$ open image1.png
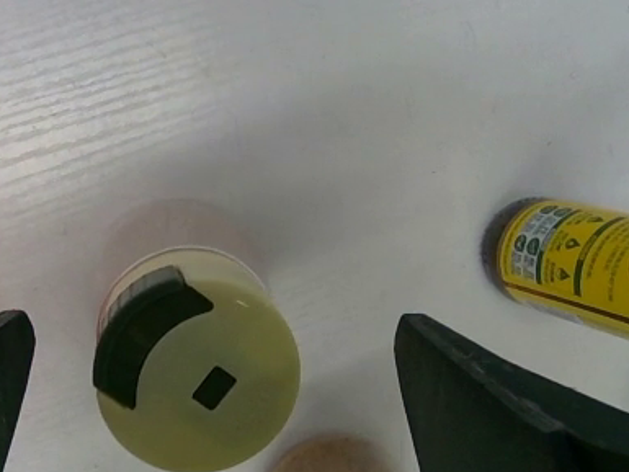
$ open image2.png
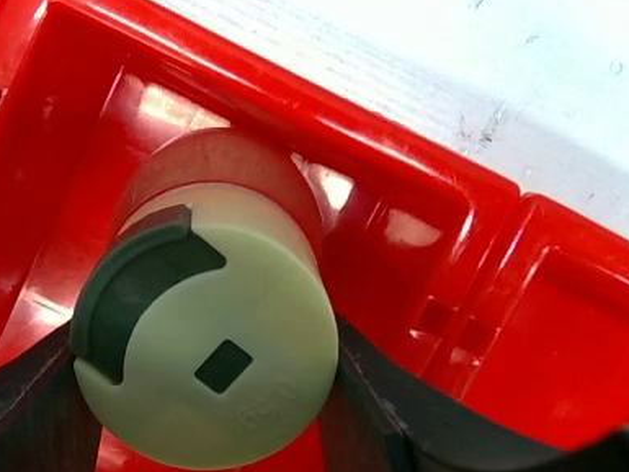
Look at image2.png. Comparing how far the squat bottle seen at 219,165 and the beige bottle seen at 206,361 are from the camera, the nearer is the beige bottle.
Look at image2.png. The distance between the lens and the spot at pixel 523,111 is 8.7 inches.
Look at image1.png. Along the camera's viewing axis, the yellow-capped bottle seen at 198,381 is 5.2 inches out.
